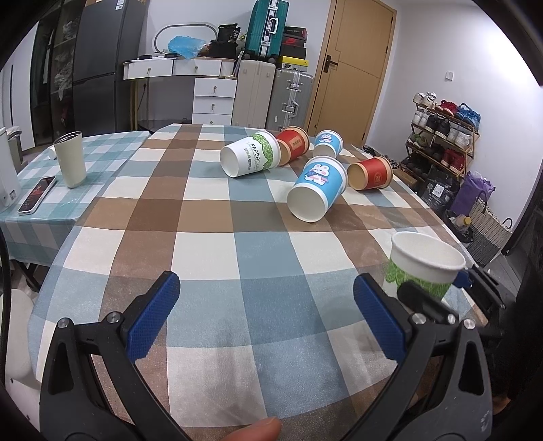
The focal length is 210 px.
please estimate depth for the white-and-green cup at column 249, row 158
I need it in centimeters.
The white-and-green cup at column 249, row 158 sits about 32.4 centimeters away.
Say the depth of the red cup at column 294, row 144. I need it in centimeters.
Somewhere near 40.0 centimeters.
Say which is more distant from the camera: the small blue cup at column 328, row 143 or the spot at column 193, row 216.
Farther: the small blue cup at column 328, row 143
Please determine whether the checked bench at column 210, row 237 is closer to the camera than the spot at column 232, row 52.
yes
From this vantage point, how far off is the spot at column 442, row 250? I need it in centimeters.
Estimated at 13.9 centimeters.
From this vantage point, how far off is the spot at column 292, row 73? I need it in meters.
Approximately 1.531 meters.
